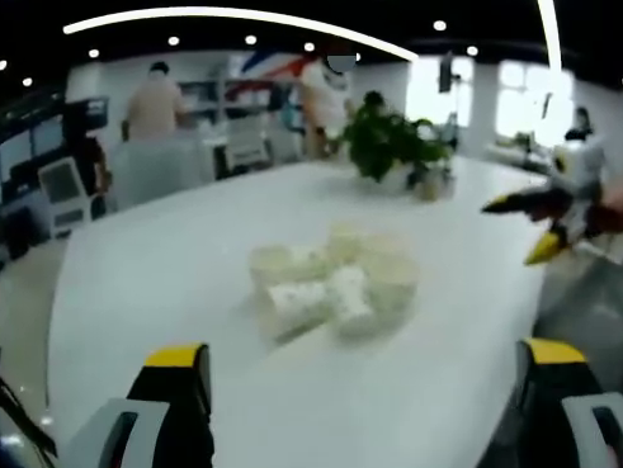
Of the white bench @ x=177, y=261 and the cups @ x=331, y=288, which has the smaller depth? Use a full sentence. Of the white bench @ x=177, y=261 and the cups @ x=331, y=288, the one in front from the camera's view is the cups.
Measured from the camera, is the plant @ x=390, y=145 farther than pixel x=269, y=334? yes
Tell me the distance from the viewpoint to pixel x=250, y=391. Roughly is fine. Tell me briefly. In camera coordinates, pixel x=250, y=391 has a depth of 0.28 meters.
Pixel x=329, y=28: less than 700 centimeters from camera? yes
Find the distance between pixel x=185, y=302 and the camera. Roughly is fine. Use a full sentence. The estimated depth of pixel x=185, y=302 from the camera is 0.43 meters.
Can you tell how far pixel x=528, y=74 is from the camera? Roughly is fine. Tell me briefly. The distance between the lens and pixel x=528, y=74 is 3.12 meters.
